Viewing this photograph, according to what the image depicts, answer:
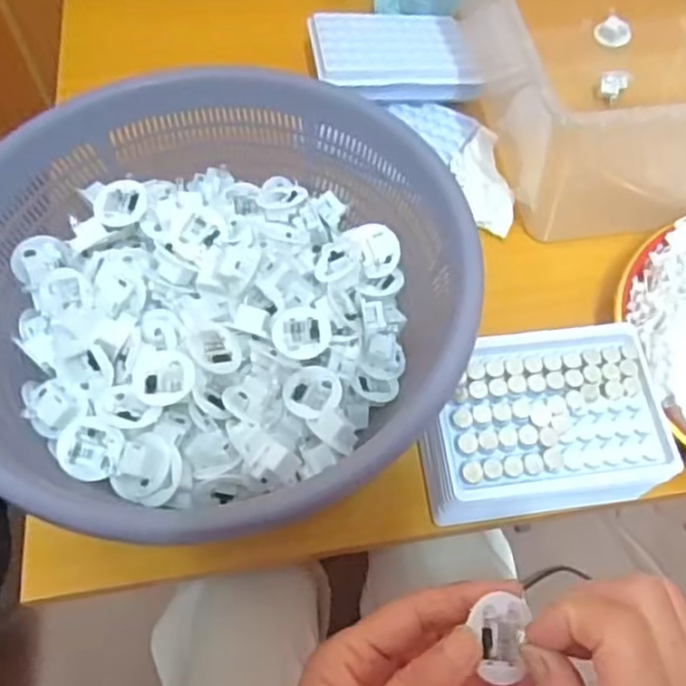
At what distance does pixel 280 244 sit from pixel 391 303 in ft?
0.255

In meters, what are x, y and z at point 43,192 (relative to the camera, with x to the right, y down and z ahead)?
(-0.180, -0.091, 0.445)

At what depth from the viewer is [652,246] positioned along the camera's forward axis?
49.2cm

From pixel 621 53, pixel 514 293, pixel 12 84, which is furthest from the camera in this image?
pixel 12 84

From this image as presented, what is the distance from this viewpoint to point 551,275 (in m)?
0.516

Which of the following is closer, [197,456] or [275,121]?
[197,456]

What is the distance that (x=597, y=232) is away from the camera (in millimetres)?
516

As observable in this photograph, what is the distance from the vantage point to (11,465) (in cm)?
34.7

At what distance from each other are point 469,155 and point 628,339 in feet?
0.645

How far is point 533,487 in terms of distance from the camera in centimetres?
38.0

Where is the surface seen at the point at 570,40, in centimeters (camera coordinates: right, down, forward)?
(21.1, -28.0, 64.3)

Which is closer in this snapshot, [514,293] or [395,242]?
[395,242]

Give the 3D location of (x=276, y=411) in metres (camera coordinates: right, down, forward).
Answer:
(-0.036, 0.038, 0.394)

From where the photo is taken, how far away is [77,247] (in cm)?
43.9

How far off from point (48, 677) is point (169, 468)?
60.2 cm

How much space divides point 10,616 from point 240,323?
69.7 centimetres

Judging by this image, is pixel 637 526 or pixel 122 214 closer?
pixel 122 214

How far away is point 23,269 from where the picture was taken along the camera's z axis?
17.15 inches

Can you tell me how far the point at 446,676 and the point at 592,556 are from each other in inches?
28.90

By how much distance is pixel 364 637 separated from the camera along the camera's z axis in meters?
0.269

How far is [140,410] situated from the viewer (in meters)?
0.380

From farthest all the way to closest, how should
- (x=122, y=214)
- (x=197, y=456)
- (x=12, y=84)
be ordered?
(x=12, y=84)
(x=122, y=214)
(x=197, y=456)

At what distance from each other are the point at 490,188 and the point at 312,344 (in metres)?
0.216
